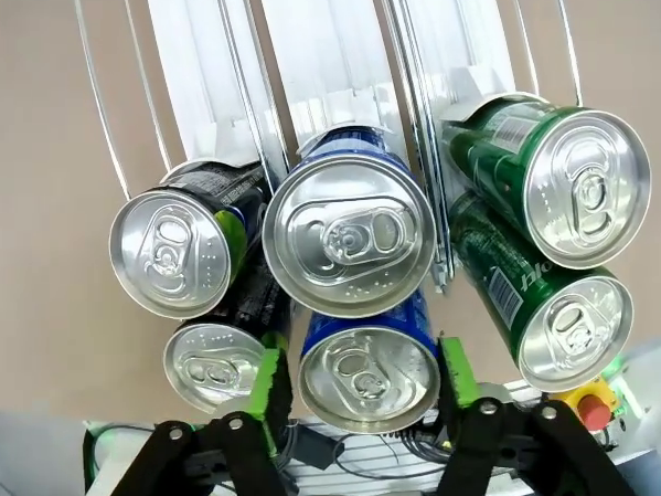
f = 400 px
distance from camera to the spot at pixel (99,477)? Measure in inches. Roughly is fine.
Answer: 18 inches
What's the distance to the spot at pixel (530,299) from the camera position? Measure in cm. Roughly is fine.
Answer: 13 centimetres
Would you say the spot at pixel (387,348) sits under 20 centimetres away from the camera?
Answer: yep
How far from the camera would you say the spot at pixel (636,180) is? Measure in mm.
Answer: 104 millimetres
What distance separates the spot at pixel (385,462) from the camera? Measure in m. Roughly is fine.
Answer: 0.55 metres
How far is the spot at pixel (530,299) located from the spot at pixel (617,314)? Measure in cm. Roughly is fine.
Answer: 4 centimetres
